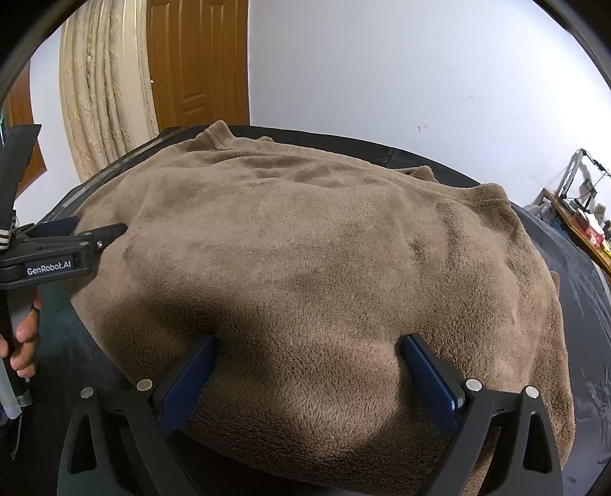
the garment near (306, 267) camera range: 5 inches
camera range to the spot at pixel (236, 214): 6 inches
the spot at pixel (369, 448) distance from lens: 3 inches
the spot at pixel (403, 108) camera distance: 44 inches
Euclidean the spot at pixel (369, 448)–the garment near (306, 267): 4 inches
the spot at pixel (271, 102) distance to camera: 54 inches
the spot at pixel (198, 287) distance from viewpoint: 4 inches
